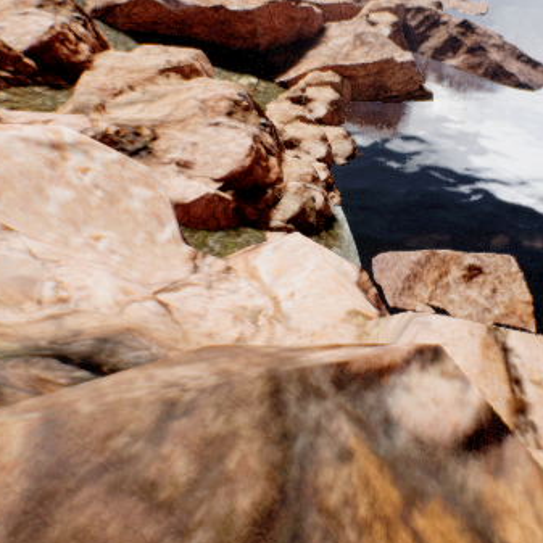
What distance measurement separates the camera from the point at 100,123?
43897 mm

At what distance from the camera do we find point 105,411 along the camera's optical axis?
14.3 feet

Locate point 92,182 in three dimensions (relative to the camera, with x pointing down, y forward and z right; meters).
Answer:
(-2.65, 15.63, -4.96)

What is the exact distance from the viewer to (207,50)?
7629 centimetres

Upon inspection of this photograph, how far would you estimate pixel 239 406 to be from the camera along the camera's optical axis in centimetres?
428

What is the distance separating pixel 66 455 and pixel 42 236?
10.4m

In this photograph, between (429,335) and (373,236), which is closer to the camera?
(429,335)

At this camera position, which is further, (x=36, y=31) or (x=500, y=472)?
(x=36, y=31)

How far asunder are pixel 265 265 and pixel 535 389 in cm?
828

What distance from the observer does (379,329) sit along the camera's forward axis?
11.6 m

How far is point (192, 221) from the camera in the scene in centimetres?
4076

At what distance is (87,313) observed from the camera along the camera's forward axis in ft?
35.6

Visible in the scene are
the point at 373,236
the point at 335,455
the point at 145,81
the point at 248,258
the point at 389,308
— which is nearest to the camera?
the point at 335,455

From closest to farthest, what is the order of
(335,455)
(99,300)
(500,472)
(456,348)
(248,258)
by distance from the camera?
(335,455) → (500,472) → (456,348) → (99,300) → (248,258)

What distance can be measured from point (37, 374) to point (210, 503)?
4636 mm

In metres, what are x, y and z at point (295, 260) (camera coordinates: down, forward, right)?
(-0.40, 15.24, 0.78)

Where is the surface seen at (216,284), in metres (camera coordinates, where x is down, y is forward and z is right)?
(0.22, 13.84, -1.28)

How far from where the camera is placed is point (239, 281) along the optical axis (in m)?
14.5

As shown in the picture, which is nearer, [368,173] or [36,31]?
[36,31]

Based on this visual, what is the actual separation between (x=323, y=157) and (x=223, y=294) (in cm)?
4605

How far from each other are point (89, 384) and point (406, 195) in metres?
53.8

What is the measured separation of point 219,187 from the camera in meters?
43.7

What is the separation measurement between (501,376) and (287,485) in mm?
6557
